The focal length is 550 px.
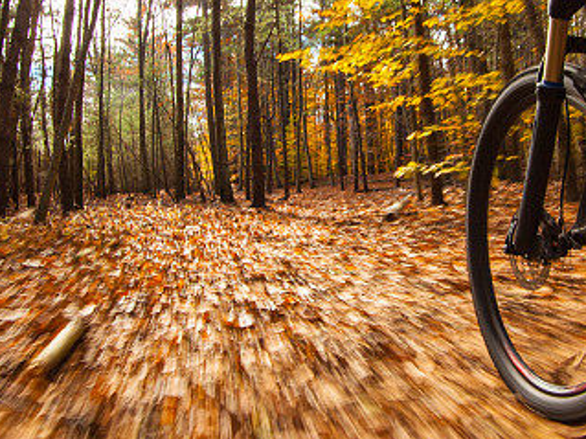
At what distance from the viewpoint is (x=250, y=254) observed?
17.6 feet

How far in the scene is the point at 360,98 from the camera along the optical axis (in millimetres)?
25792

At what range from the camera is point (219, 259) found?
4.97m

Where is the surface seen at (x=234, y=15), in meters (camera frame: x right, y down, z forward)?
(-2.73, -10.25, 27.16)

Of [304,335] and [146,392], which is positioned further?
[304,335]

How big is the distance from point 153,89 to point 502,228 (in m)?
29.3

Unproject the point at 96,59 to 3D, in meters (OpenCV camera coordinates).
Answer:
(-10.87, -9.24, 31.94)

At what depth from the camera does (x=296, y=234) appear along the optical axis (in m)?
7.41

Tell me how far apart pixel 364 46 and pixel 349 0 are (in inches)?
28.0

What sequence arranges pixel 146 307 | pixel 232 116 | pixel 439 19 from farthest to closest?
pixel 232 116
pixel 439 19
pixel 146 307

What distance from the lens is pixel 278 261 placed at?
4791 millimetres

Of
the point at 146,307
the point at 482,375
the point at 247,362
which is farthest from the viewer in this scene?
the point at 146,307

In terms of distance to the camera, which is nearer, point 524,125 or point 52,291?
point 524,125

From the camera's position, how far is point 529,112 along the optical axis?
5.78 feet

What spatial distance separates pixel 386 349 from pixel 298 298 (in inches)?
43.3

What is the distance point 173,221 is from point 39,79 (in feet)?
79.5

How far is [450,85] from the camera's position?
7868mm

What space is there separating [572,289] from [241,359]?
1.29 meters

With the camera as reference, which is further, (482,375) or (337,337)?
(337,337)

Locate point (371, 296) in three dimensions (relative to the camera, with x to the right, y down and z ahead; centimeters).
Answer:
(48, 42, 319)

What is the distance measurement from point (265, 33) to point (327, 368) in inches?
999

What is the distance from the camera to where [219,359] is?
89.1 inches

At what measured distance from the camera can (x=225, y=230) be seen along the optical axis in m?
8.16
